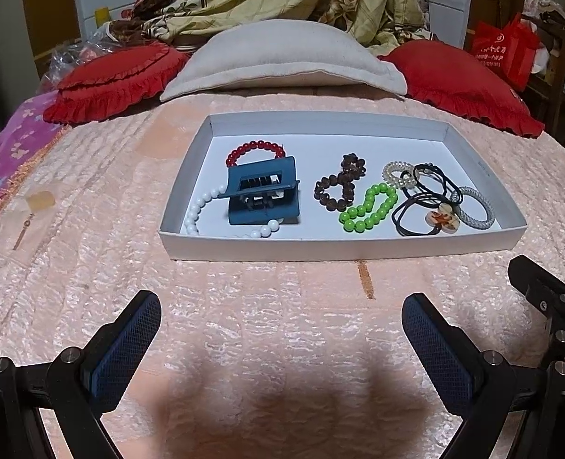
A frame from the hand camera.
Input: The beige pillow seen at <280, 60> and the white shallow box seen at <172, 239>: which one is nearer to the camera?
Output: The white shallow box.
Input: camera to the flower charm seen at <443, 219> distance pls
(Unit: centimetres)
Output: 24.9 cm.
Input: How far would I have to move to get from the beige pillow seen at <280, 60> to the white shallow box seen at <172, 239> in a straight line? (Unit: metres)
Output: 0.368 m.
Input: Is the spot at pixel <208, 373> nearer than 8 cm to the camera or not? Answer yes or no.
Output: No.
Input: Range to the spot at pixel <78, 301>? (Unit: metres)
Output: 0.195 m.
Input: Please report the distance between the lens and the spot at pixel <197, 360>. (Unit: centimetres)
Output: 17.2 cm.
